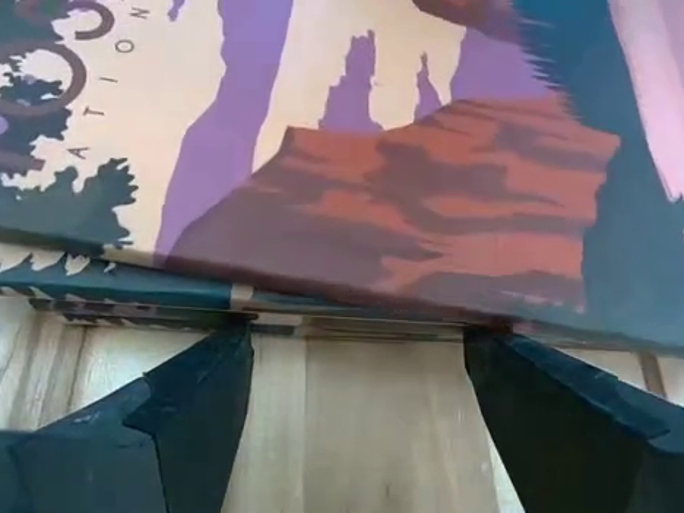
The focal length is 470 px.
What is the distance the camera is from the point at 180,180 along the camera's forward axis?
0.305ft

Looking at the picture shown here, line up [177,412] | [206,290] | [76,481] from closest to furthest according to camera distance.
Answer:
[76,481], [177,412], [206,290]

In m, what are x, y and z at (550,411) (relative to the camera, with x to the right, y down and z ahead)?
(0.029, 0.022, 0.069)

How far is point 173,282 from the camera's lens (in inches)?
3.49

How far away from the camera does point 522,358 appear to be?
0.087 meters

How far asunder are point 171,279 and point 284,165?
0.033 meters

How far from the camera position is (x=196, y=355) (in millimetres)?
81

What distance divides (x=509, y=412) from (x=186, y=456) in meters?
0.052

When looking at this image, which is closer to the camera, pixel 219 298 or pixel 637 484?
pixel 637 484

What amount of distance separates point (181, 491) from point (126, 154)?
0.065 meters

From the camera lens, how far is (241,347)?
9.2cm

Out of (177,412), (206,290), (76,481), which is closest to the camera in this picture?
(76,481)

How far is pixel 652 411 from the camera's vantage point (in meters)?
0.066

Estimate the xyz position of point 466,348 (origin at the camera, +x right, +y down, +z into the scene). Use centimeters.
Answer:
(2.4, 1.8, 9.4)

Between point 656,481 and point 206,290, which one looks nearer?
point 656,481

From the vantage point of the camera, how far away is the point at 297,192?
98mm

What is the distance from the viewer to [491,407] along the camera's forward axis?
0.085 metres

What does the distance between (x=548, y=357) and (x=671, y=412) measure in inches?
0.81

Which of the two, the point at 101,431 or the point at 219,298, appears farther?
the point at 219,298

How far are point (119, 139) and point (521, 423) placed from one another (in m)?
0.092

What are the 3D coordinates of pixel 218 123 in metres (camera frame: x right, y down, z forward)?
(-0.027, -0.029, 0.102)

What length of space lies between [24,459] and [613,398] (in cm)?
7.4

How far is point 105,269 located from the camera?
0.087 metres
